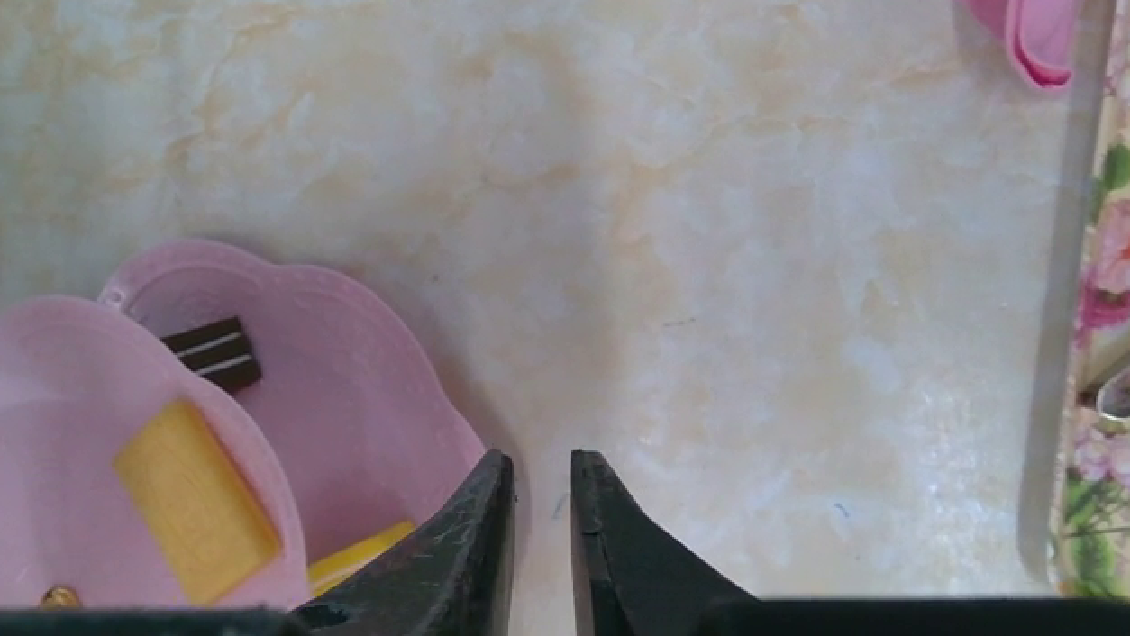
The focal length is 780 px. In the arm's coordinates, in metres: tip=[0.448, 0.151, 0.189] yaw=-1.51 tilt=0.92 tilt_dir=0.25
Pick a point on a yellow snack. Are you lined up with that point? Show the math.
Yellow snack: pixel (202, 512)
Where the gripper would land if lowered vertically: (655, 421)
Offset right in the picture: about -0.121 m
Offset up in the picture: about -0.024 m
Picture right, in the arm's axes = (cos(yaw), sin(yaw)) = (cos(-1.51), sin(-1.51)) = (0.061, -0.998)
Picture up, in the arm's axes = (-sin(yaw), cos(yaw)) = (0.998, 0.061)
Move = offset right * picture right + offset up * picture up = -0.121 * (0.061, -0.998) + (-0.024) * (0.998, 0.061) = (-0.031, 0.119) m
Target = tip + move = (0.448, 0.151) + (-0.031, 0.119) = (0.417, 0.270) m
Distance to move = sqrt((-0.031)^2 + 0.119^2) = 0.123 m
Lined up (within 0.02 m)? 0.123 >= 0.02, so no
